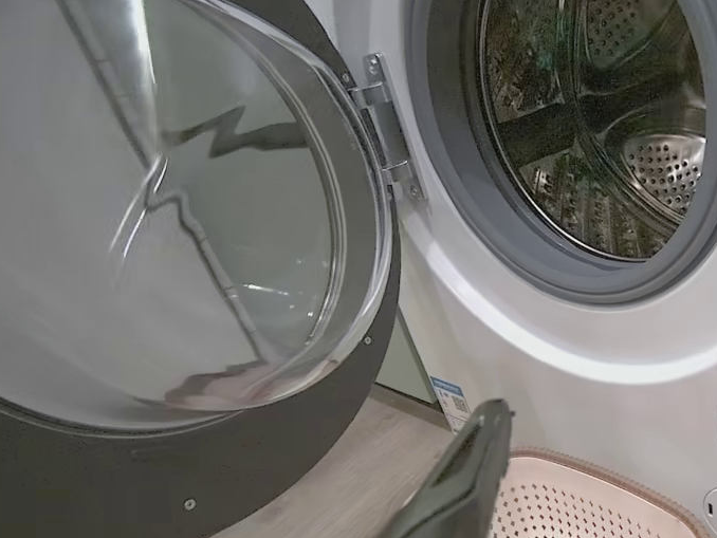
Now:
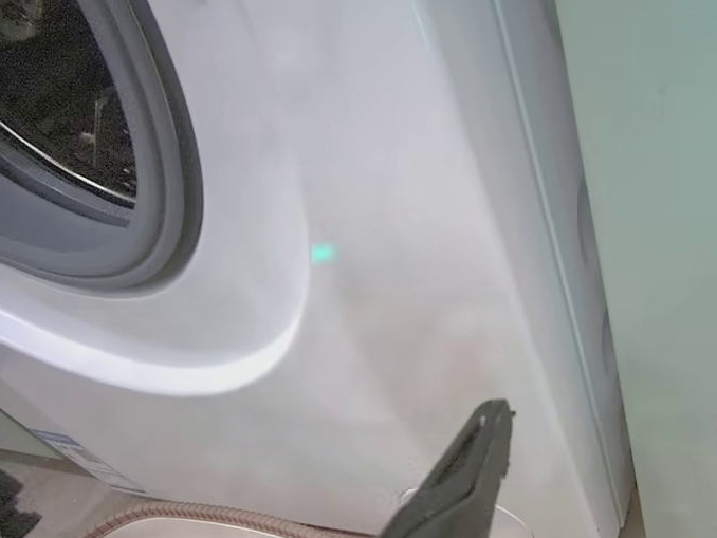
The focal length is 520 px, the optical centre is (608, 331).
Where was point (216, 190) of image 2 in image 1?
[716, 260]
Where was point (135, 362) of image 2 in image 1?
[558, 347]
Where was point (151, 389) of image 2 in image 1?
[566, 368]
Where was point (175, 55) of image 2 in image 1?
out of view
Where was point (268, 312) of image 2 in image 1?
[696, 337]
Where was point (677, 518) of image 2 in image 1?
out of view
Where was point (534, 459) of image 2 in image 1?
out of view
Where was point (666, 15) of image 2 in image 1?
out of view
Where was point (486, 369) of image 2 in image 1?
out of view
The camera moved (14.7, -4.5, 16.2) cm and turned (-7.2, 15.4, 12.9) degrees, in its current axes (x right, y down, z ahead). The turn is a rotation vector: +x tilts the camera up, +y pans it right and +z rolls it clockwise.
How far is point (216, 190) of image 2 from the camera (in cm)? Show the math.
Same point in image 1: (716, 260)
Lens distortion: too large to triangulate
Estimated depth: about 25.0 cm
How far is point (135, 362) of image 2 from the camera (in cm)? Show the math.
Same point in image 1: (558, 347)
Lens distortion: too large to triangulate
Estimated depth: about 37.9 cm
